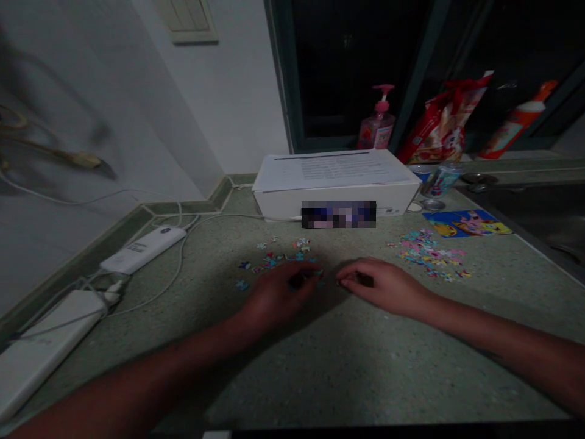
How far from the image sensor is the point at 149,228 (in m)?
0.521

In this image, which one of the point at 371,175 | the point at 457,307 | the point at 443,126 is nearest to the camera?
the point at 457,307

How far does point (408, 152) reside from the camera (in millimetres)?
559

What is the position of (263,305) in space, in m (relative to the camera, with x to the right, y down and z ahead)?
(-0.035, 0.141, 0.240)

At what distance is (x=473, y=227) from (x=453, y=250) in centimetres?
11.0

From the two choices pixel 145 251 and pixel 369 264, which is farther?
pixel 145 251

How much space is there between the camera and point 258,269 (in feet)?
1.213

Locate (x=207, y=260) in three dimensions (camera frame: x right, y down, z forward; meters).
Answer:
(-0.172, 0.112, 0.406)

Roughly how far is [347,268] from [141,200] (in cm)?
54.2

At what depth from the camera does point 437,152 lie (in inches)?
19.60

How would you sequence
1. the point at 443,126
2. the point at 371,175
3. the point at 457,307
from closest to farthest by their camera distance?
the point at 457,307 → the point at 371,175 → the point at 443,126

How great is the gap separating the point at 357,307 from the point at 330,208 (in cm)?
24.9

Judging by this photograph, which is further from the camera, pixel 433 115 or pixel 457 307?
pixel 433 115

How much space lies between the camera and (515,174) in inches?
20.37

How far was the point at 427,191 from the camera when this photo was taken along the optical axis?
48.9 cm

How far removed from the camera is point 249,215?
1.672 feet

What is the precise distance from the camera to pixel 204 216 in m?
0.534

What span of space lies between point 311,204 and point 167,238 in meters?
0.336

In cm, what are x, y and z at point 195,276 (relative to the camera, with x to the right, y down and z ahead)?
(-18.3, 14.3, 38.2)

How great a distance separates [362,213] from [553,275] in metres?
0.351

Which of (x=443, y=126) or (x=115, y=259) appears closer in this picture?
(x=115, y=259)

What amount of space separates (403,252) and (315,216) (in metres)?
0.203

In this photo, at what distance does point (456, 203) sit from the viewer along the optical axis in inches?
17.81
